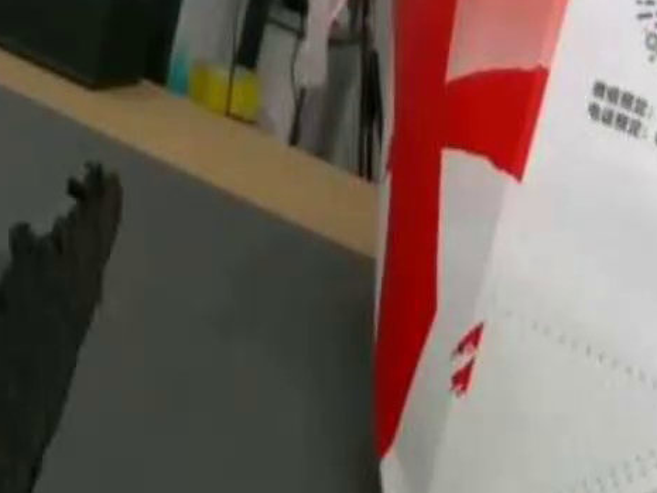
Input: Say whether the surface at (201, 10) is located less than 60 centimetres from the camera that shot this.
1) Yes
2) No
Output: 2
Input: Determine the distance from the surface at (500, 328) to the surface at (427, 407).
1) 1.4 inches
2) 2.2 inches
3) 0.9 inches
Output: 1
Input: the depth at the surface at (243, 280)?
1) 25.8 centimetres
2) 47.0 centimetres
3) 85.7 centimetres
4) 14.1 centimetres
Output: 2
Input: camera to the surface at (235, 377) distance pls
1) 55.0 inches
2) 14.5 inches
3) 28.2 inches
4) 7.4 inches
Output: 2
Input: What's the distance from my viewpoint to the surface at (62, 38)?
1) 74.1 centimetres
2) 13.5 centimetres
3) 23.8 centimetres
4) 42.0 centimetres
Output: 1
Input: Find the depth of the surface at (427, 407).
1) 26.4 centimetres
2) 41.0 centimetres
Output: 1
